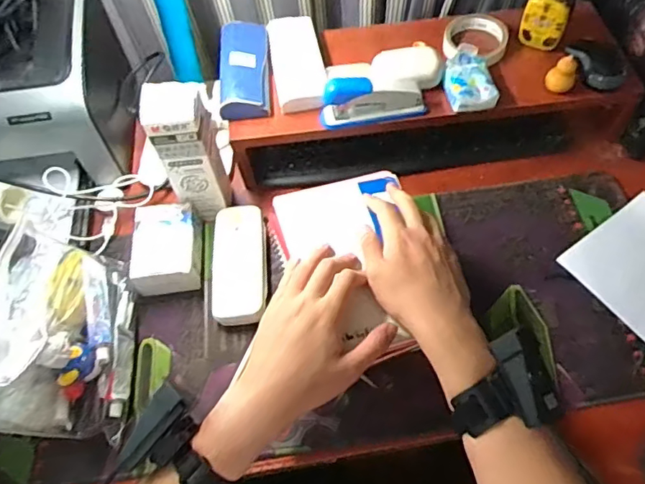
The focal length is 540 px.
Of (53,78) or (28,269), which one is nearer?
(28,269)

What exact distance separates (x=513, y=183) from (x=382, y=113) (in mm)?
208

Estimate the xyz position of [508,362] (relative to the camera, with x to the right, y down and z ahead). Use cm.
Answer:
(15.2, 9.9, 43.3)

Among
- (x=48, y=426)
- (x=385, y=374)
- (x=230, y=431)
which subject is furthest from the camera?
(x=385, y=374)

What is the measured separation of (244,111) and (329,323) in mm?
311

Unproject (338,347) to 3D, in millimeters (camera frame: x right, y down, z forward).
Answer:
(15, 96, 487)

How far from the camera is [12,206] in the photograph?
2.247 feet

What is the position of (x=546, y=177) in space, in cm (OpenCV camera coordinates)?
(30.7, -8.7, 71.8)

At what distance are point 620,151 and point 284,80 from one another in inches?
18.52

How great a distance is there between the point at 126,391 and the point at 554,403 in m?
0.423

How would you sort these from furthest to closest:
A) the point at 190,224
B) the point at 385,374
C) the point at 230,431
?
the point at 190,224 → the point at 385,374 → the point at 230,431

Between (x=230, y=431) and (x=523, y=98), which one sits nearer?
(x=230, y=431)

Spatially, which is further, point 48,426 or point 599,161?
point 599,161

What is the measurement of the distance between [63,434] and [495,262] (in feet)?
1.644

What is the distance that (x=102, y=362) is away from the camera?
56.1cm

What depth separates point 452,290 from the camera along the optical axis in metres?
0.507

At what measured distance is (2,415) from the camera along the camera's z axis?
19.25 inches

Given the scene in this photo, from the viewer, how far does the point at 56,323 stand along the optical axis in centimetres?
55.0

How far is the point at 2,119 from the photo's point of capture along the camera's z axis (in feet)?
2.071

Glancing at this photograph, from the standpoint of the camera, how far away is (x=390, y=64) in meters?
0.678

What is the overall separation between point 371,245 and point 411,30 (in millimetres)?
386

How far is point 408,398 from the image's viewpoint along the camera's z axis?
2.020 ft

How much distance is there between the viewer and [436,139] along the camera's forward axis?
724 mm
